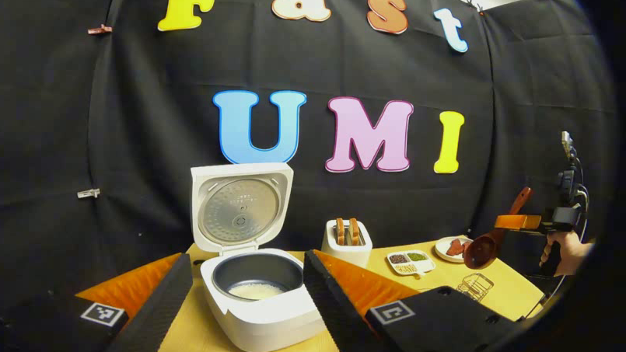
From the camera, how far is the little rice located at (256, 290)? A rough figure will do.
~56 cm.

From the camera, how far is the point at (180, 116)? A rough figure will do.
~76 cm.

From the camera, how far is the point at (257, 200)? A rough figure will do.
~56 cm.

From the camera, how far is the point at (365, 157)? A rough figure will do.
~93 cm.

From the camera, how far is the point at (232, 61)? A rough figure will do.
~75 cm.

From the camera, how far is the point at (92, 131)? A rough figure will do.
~64 cm.

